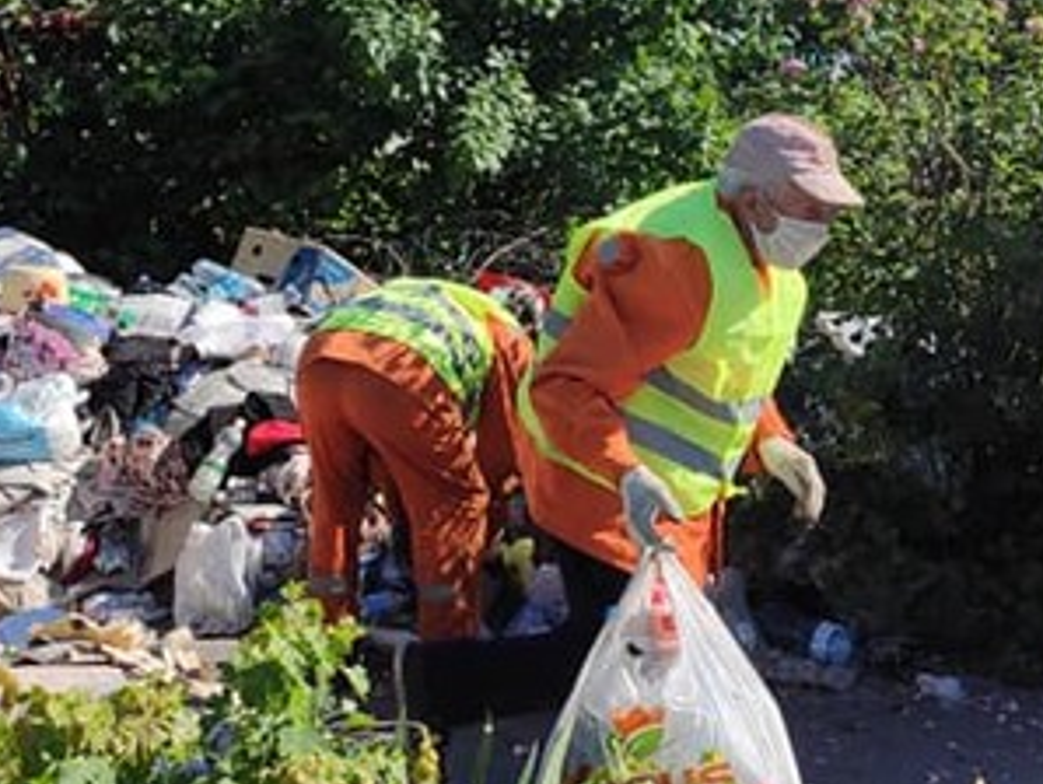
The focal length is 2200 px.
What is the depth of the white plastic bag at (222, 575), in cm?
548.0
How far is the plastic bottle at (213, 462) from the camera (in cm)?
590.4
